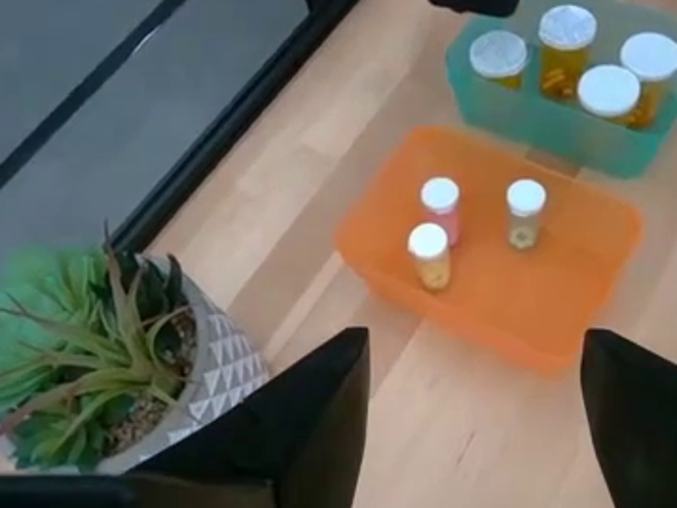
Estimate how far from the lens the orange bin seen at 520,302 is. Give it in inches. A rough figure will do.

18 inches

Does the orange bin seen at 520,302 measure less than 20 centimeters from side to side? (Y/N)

Y

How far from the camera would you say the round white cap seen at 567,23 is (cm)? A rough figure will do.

50 centimeters

